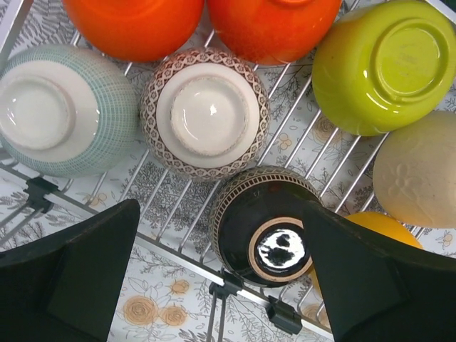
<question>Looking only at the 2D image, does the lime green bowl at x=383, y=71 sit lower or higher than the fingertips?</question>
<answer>The lime green bowl at x=383, y=71 is higher in the 2D image.</answer>
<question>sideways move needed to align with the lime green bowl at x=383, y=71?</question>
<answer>Best guess: 11.8 centimetres to the right.</answer>
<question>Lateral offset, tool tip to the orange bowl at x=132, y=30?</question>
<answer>Roughly 6.2 centimetres to the left for the orange bowl at x=132, y=30.</answer>
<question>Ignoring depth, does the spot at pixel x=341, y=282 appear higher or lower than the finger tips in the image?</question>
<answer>In the image, the spot at pixel x=341, y=282 appears lower than the finger tips.</answer>
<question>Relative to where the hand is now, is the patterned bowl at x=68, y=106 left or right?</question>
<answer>That's left.</answer>
